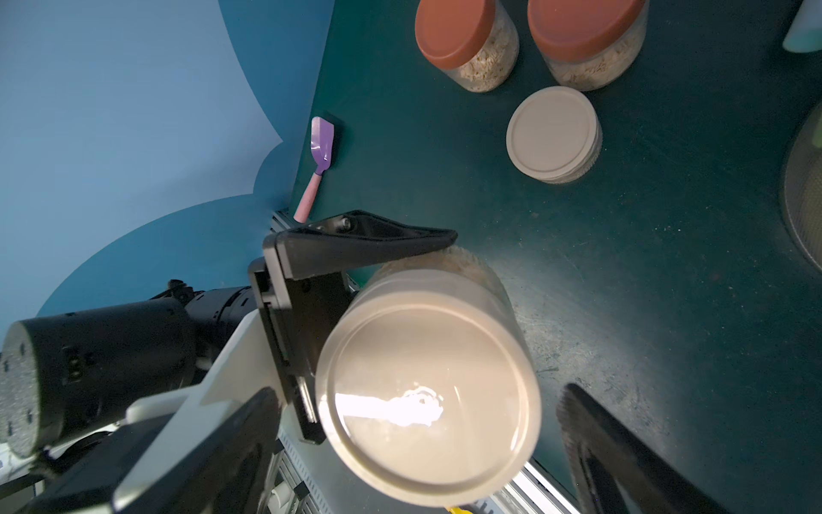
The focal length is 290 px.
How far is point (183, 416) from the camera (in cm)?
8.9
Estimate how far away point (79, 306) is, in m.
0.553
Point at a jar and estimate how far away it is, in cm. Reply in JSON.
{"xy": [466, 31], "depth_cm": 27.5}
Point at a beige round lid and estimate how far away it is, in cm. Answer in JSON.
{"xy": [426, 382], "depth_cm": 9.9}
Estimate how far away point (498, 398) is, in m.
0.096
